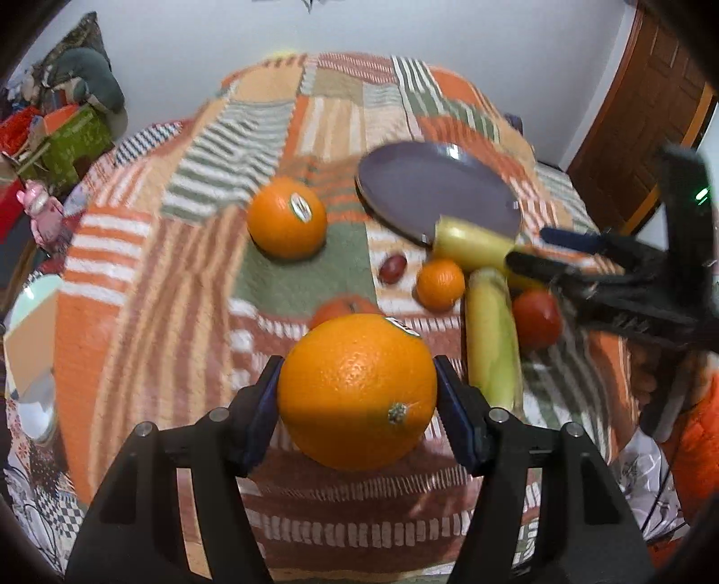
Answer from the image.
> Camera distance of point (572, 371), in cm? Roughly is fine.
17 cm
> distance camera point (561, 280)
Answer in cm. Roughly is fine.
13 cm
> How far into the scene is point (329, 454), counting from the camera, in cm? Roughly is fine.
8 cm
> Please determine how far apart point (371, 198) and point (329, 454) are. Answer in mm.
229 mm
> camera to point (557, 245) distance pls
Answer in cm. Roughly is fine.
18 cm
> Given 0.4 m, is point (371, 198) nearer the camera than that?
Yes
